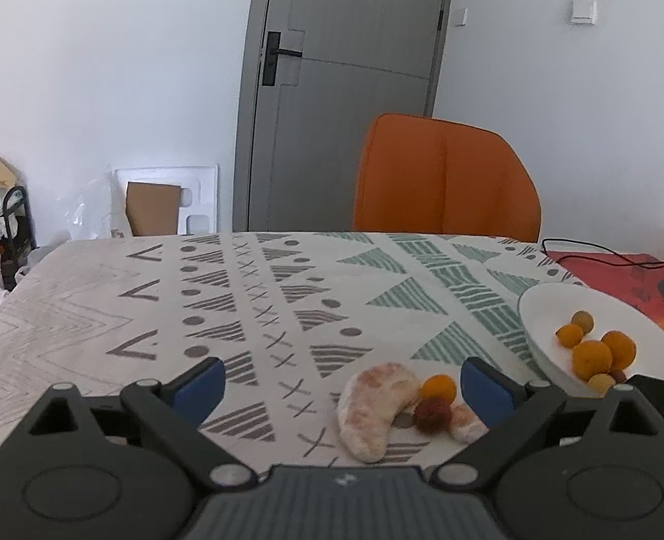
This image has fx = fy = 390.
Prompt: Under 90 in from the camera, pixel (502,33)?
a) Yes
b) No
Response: a

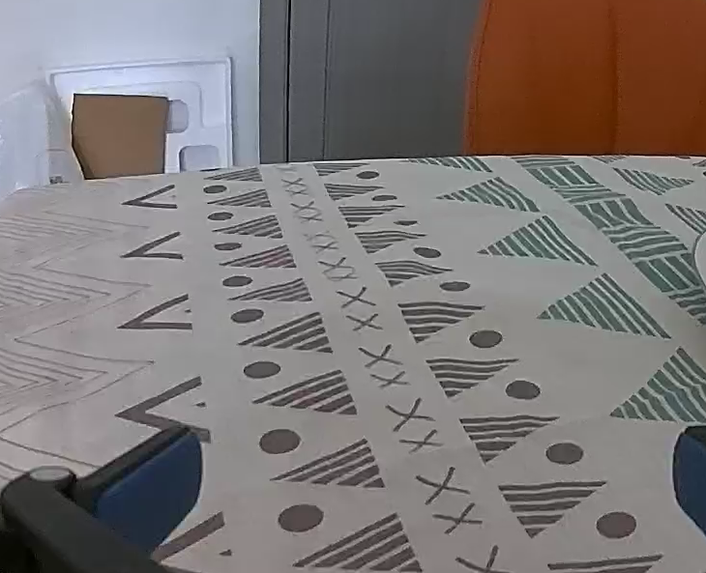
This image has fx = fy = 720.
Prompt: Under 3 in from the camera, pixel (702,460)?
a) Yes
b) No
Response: b

